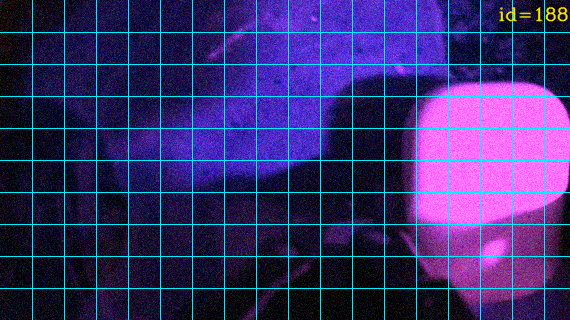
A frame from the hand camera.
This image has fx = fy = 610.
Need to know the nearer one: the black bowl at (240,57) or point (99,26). Point (99,26).
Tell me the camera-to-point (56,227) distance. About 16.4 centimetres.
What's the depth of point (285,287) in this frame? About 10.9 centimetres.
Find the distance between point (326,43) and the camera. About 17.7 centimetres.
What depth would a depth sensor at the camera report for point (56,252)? About 16.4 centimetres.
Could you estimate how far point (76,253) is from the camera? About 17.0 centimetres.
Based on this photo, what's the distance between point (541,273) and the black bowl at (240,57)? About 10.2 centimetres.
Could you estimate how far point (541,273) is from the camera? About 15.6 centimetres.
